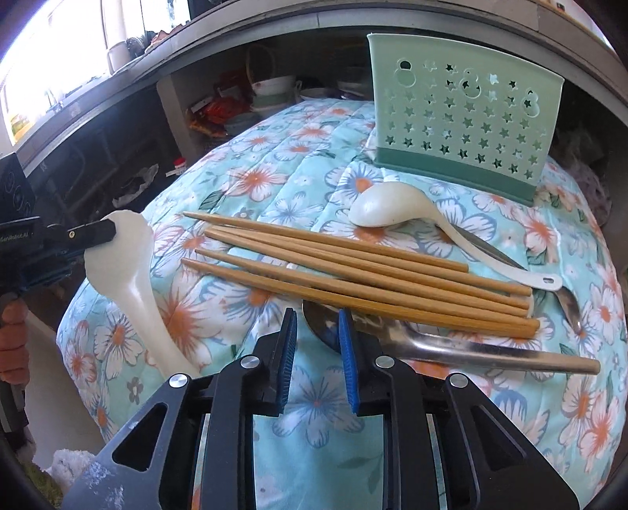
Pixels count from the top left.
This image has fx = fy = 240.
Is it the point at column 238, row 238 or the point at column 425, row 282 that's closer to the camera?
The point at column 425, row 282.
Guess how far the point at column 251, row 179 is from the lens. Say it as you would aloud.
Twenty-three centimetres.
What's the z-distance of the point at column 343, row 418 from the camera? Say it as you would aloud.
Nine centimetres.
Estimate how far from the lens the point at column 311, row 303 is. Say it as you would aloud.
Thirteen centimetres.
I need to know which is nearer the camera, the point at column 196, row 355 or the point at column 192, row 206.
The point at column 196, row 355.
